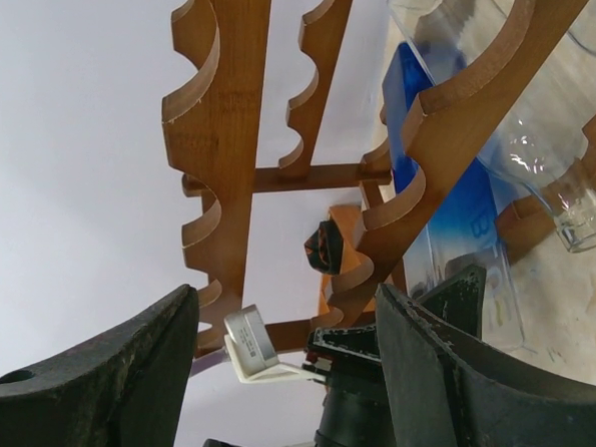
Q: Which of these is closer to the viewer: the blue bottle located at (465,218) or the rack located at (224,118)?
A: I'd say the rack.
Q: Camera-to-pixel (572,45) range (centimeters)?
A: 28.3 centimetres or so.
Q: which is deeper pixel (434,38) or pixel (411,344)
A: My answer is pixel (434,38).
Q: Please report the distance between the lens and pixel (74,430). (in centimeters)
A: I'd say 6.2 centimetres.
